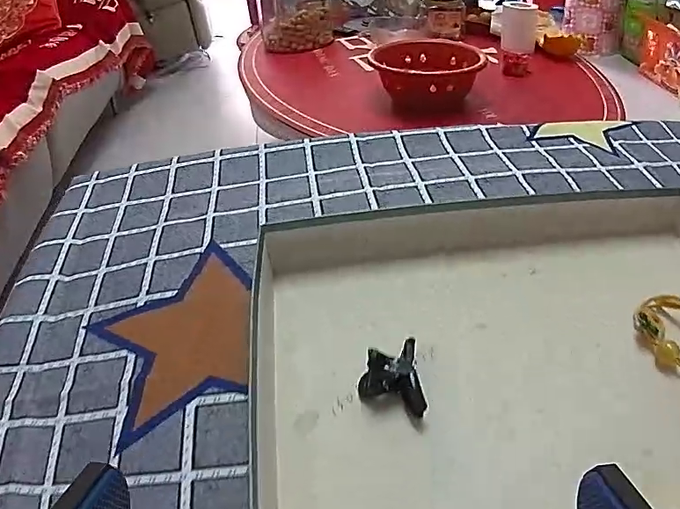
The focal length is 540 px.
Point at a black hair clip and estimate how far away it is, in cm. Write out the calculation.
Position in the image: (388, 375)
Edge pixels: (358, 389), (418, 377)
Span in the image = √((418 − 358)² + (389 − 377)²) = 61 px
Actual span ≈ 2.9 cm
Depth = focal length × actual span / span in the image = 540 × 2.9 / 61 = 25.7 cm
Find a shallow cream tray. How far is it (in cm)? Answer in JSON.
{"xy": [515, 300], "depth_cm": 29.6}
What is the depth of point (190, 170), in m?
0.442
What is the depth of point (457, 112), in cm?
75.8
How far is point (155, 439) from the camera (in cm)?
25.0
